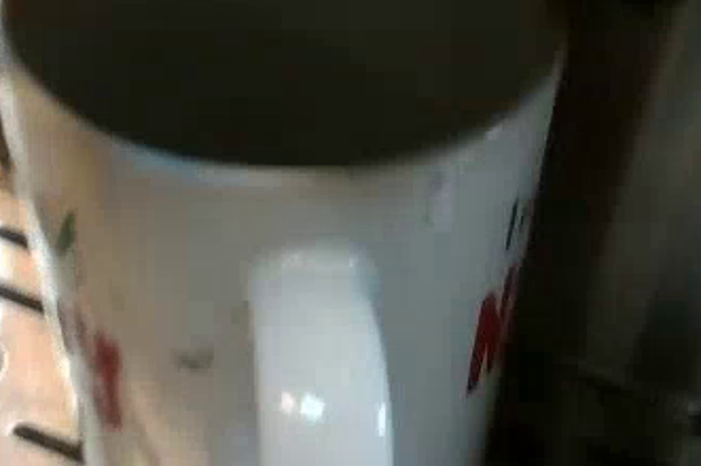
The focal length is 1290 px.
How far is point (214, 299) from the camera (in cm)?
18.2
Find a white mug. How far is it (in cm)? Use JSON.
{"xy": [361, 231], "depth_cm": 17.3}
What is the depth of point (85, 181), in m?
0.176
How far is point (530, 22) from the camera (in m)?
0.185
